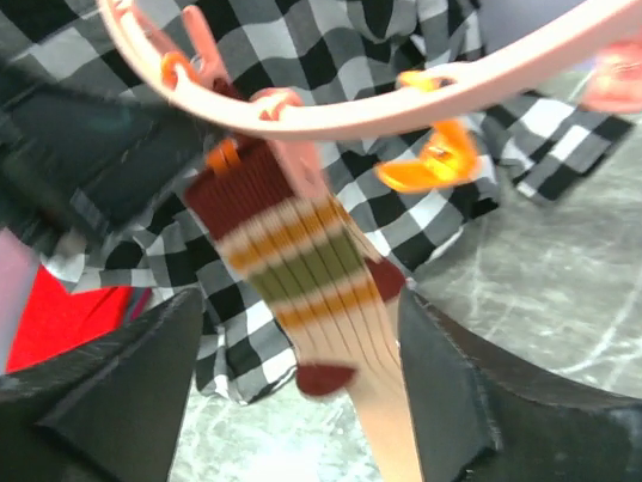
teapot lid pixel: Can't see any teapot lid
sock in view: Yes
